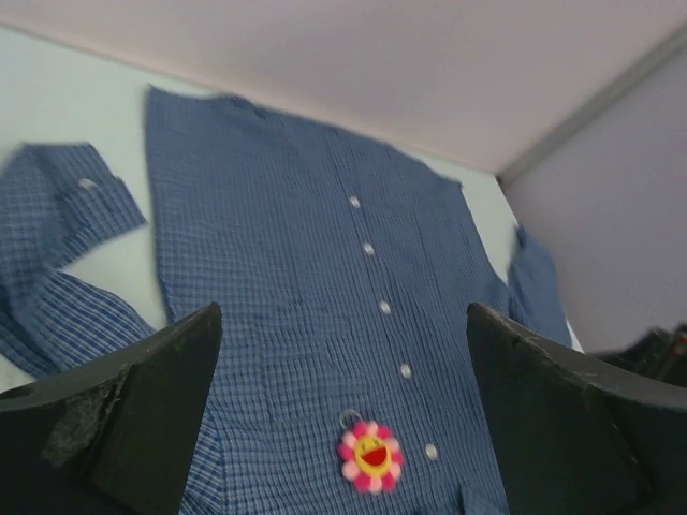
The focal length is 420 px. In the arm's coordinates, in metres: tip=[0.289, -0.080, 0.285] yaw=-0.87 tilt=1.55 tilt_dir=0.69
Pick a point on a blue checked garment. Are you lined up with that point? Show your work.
Blue checked garment: at (273, 199)
Going straight down, the gripper lands at: (168, 465)
Offset right in the image ≈ 0.048 m
Offset up in the image ≈ 0.322 m
Image right, in the arm's axes = (cos(yaw), sin(yaw)) = (cos(-0.87), sin(-0.87)) = (0.645, -0.764)
Image up, in the arm's axes = (-sin(yaw), cos(yaw)) = (0.764, 0.645)
Move = offset right × image right + offset up × image up = 0.048 × (0.645, -0.764) + 0.322 × (0.764, 0.645) = (0.277, 0.171) m
Goal = tip + move = (0.289, -0.080) + (0.277, 0.171) = (0.566, 0.091) m
Distance to move = √(0.277² + 0.171²) = 0.326 m
Lined up (within 0.02 m)? 0.326 ≥ 0.02, so no
